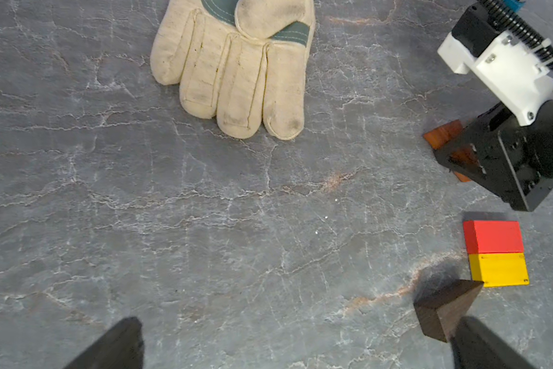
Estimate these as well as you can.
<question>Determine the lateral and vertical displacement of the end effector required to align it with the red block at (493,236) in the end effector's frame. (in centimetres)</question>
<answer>right by 20.1, down by 12.3</answer>
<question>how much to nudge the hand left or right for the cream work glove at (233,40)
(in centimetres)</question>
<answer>left by 5.3</answer>
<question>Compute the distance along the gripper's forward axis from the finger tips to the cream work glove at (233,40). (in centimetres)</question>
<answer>23.8</answer>
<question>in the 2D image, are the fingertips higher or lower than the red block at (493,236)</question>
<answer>lower</answer>
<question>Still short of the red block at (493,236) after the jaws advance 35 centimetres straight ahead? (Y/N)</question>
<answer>N</answer>
